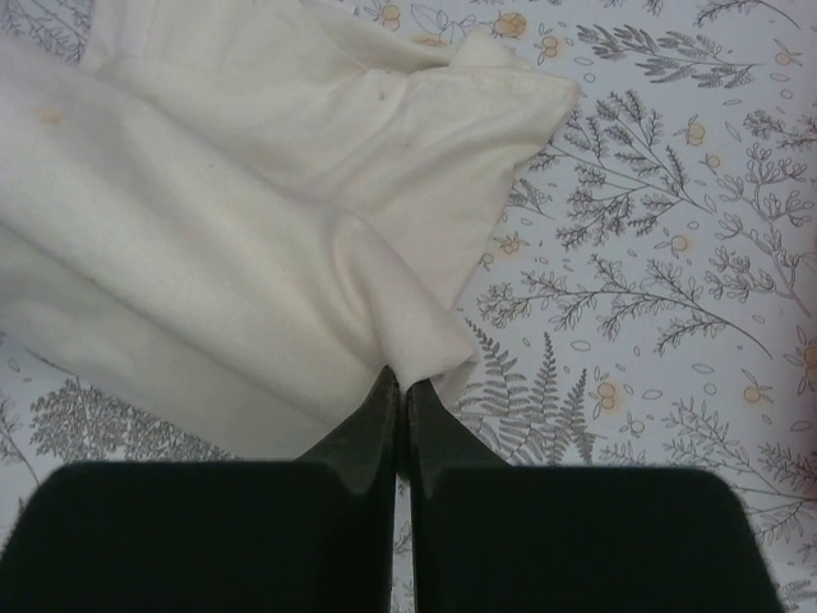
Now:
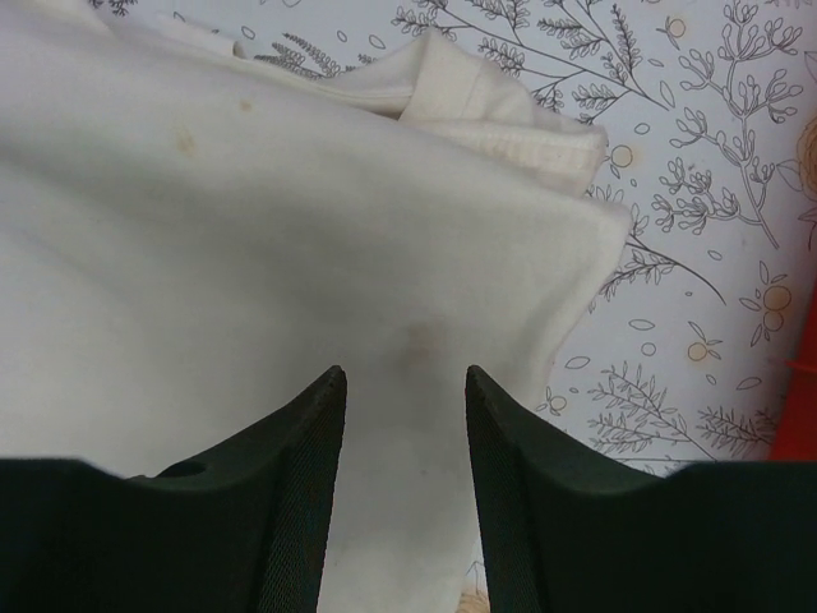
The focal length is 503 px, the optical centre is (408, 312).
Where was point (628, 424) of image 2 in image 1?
[697, 451]
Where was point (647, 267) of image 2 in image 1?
[704, 324]
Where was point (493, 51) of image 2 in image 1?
[584, 171]
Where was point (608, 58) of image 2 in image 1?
[665, 178]
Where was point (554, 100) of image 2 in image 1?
[627, 203]
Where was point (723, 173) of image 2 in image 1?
[758, 258]
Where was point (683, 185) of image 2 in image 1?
[728, 266]
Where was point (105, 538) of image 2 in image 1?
on the gripper
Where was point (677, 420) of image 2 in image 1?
[740, 452]
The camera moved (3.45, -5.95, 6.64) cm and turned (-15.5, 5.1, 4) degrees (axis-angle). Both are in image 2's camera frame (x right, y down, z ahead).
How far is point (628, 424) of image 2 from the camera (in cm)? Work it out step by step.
Same point in image 1: (697, 451)
Lens distortion: small
Without the rotation = (697, 451) rotated by (15.5, -5.1, -4) degrees = (636, 291)
Parallax in y = 291 - 424 = -133 px
Pixels from centre = 291 - 312 = -21 px
Depth = (focal length · move down - pixels from centre · move ahead) / parallax = (503 · (-5.95) - (-21) · 6.64) / (-133) = (-2992.85 - (-139.44)) / (-133) = -2853.41 / (-133) = 21.5 cm
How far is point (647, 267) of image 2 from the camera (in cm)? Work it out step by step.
Same point in image 1: (704, 324)
Lens distortion: small
Without the rotation = (704, 324) rotated by (15.5, -5.1, -4) degrees = (651, 169)
Parallax in y = 169 - 267 = -98 px
Pixels from centre = 169 - 312 = -143 px
Depth = (focal length · move down - pixels from centre · move ahead) / parallax = (503 · (-5.95) - (-143) · 6.64) / (-98) = (-2992.85 - (-949.52)) / (-98) = -2043.33 / (-98) = 20.9 cm
